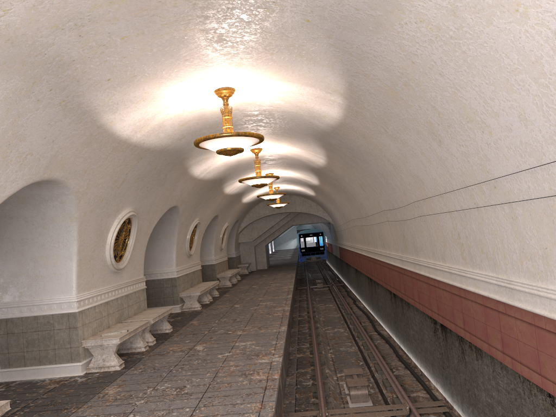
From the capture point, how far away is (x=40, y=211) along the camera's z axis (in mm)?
7115

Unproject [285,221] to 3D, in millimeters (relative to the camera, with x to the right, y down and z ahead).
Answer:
(452, 764, 27642)

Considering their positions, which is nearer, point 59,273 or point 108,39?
point 108,39

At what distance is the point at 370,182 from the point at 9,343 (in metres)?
7.03

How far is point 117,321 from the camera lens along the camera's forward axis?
29.7 ft

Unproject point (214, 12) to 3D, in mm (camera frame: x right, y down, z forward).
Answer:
(-602, -1846, 4540)

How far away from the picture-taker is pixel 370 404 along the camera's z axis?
8.12m

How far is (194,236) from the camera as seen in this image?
1563 cm

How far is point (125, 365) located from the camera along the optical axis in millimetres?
7845

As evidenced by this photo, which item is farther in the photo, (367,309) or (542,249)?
(367,309)

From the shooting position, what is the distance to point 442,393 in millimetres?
8003

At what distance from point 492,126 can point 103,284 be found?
23.2ft

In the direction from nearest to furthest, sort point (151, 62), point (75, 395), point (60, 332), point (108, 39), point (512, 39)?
point (512, 39) → point (108, 39) → point (151, 62) → point (75, 395) → point (60, 332)

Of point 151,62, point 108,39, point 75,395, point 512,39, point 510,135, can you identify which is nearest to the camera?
point 512,39

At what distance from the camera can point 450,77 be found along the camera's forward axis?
3.90 m

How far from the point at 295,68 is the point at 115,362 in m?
5.26

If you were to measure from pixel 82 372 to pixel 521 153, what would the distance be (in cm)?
690

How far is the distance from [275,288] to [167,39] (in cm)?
1305

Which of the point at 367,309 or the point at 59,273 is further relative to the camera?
the point at 367,309

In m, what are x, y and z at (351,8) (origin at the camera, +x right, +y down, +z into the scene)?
(0.60, -1.62, 3.91)

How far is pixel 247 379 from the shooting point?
20.9ft

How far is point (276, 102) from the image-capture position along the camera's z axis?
24.8ft

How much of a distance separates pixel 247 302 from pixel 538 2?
1247 cm
